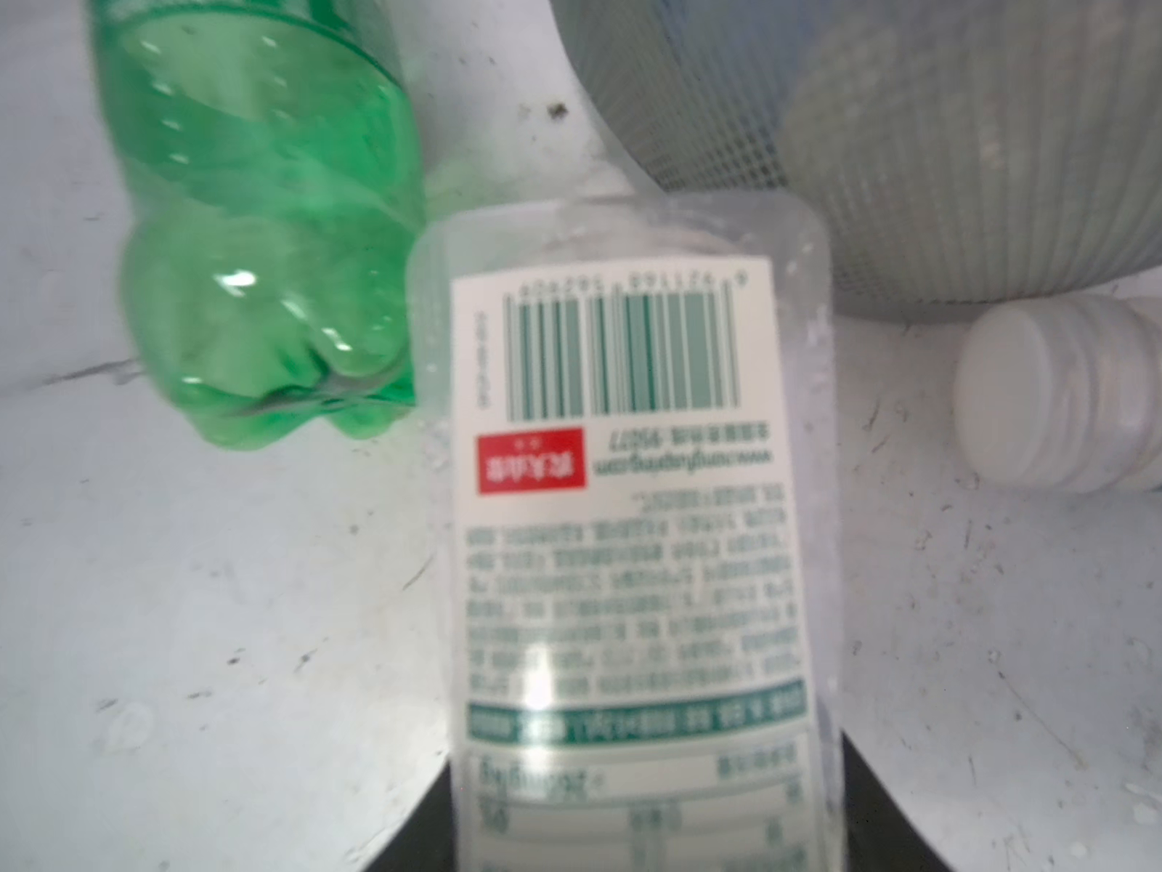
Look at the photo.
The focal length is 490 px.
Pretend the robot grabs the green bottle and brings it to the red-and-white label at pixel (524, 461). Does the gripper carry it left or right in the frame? right
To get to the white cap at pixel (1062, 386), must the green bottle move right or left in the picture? right
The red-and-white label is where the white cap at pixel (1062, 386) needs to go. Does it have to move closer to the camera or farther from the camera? closer
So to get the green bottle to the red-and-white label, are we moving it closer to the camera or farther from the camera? closer
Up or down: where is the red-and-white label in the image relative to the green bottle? down
